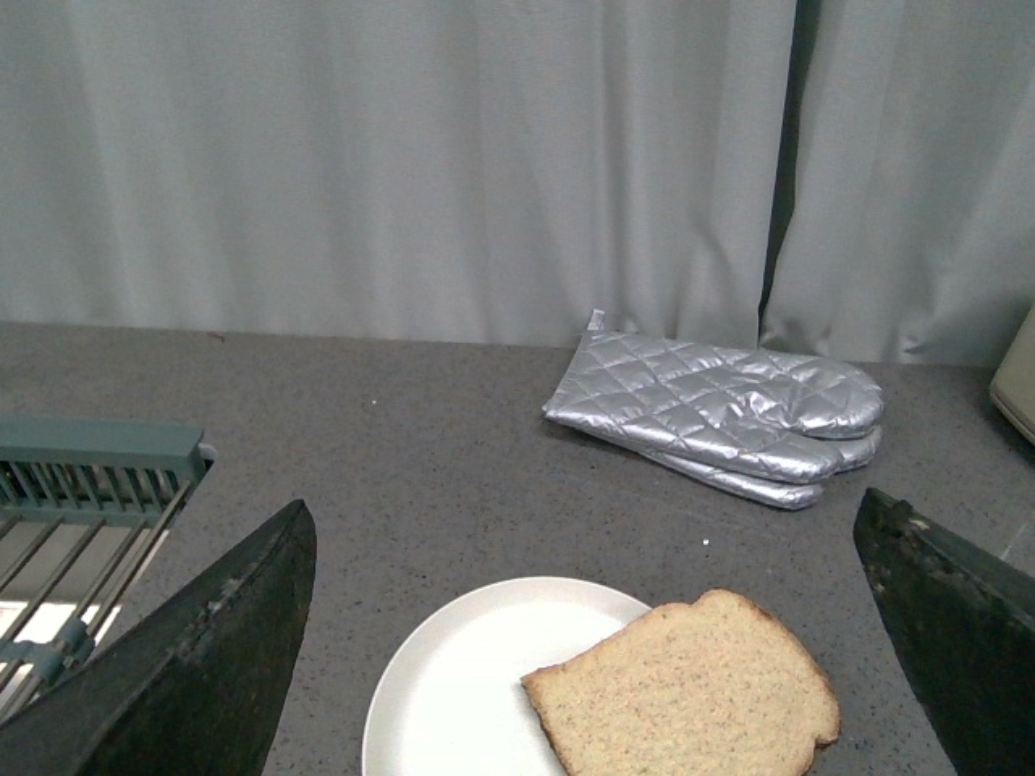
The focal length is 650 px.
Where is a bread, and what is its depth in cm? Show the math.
Pixel: (702, 687)
Edge pixels: (523, 683), (827, 683)
Apparent size = 827 - 523 = 304 px
Real size ≈ 15.3 cm
Distance from the camera = focal length * real size / apparent size = 650 * 15.3 / 304 = 32.7 cm
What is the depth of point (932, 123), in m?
0.537
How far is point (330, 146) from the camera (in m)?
0.555
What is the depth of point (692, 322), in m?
0.637
